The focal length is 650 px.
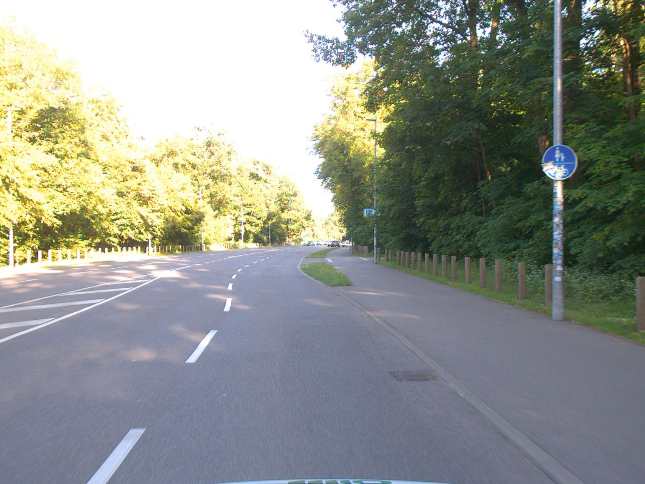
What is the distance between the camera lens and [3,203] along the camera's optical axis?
35.3m

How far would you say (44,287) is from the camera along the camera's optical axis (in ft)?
62.1

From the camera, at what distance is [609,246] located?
13.7 m

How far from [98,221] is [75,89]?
15.1 metres

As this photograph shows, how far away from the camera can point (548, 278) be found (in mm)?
16934

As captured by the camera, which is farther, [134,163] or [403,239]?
[134,163]

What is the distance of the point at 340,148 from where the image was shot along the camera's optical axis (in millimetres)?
62087

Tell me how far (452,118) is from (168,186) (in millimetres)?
50284

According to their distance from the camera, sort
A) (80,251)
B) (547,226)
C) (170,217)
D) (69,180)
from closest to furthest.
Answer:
1. (547,226)
2. (69,180)
3. (80,251)
4. (170,217)

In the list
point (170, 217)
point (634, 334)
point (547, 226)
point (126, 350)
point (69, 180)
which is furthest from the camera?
point (170, 217)

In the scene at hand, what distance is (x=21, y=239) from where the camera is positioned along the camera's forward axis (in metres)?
39.6

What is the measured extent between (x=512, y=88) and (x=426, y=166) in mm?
13360

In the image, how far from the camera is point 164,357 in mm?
8437

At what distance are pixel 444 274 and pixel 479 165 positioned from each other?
20.9 feet

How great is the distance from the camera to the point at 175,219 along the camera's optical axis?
7460 centimetres

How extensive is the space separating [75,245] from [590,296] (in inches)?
1662

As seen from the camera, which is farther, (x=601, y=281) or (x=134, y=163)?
(x=134, y=163)

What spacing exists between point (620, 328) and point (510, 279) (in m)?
8.93

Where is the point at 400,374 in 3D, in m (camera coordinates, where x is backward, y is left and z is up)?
(-7.59, -0.90, -1.47)

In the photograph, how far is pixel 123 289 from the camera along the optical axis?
1855 centimetres

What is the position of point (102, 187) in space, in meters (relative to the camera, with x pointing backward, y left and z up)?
(-47.36, 16.12, 3.78)

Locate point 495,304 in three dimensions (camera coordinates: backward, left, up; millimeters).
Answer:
(-14385, -3789, -1302)

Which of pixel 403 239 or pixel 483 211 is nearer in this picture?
pixel 483 211
